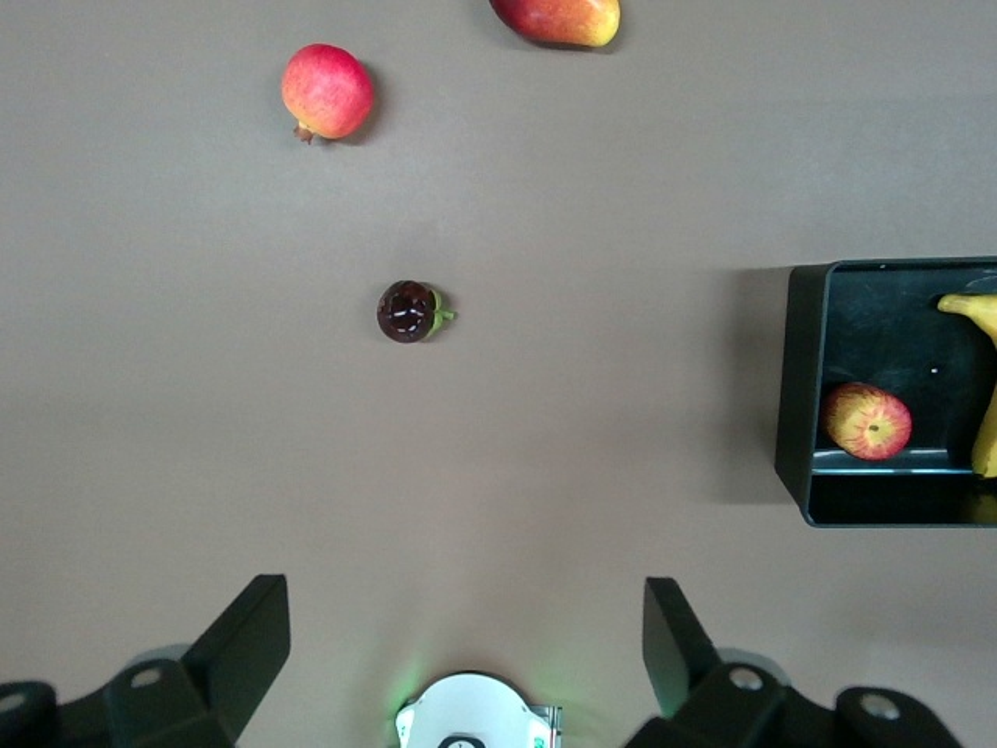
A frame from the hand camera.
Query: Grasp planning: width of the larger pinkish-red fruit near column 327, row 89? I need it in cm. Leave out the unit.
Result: 7.8
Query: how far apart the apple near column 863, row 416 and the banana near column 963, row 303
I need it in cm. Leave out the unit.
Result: 15.2
